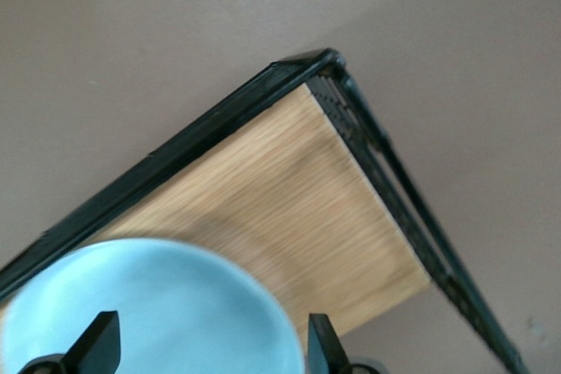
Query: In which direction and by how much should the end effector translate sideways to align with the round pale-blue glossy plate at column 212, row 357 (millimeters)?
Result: 8 mm left.
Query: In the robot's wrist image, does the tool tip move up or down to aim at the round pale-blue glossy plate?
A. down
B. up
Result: A.
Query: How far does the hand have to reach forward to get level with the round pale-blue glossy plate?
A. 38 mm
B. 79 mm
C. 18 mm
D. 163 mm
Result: B.
